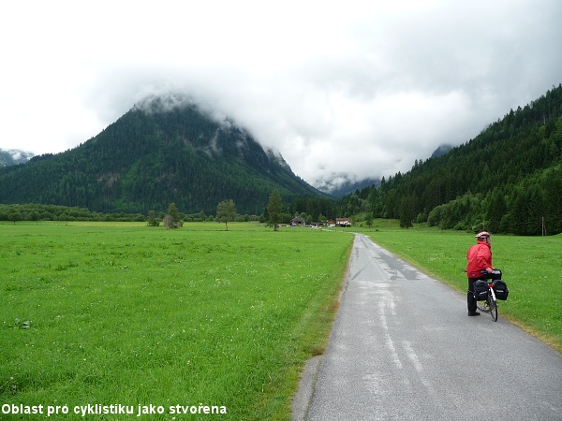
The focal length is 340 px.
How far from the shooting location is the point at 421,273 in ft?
82.7

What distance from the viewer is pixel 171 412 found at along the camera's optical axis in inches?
236

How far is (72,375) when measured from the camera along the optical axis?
298 inches

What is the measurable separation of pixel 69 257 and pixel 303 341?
2873 cm

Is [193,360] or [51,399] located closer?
[51,399]

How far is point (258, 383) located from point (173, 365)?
7.01 ft

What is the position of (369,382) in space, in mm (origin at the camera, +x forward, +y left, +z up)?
(7137, -1850, -3592)

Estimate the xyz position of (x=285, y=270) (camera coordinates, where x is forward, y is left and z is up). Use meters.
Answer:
(24.83, -0.31, -4.39)

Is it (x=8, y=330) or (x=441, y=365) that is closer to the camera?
(x=441, y=365)

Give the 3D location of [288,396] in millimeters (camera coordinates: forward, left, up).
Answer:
(6664, -155, -3629)

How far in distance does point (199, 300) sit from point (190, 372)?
24.8 ft

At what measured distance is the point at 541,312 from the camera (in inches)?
528

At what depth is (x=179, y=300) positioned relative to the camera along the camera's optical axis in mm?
14883

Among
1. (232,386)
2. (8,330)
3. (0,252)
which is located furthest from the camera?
(0,252)

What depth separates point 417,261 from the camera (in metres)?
33.0

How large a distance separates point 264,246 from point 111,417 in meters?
42.8

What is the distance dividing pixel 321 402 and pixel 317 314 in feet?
22.4

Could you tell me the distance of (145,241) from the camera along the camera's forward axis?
2167 inches

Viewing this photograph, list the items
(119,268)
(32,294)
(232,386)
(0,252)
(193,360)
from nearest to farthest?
(232,386) < (193,360) < (32,294) < (119,268) < (0,252)

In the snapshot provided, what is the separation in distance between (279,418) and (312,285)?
527 inches

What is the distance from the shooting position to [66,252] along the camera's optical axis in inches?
1421

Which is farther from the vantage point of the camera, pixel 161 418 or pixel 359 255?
pixel 359 255

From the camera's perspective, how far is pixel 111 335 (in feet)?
33.5
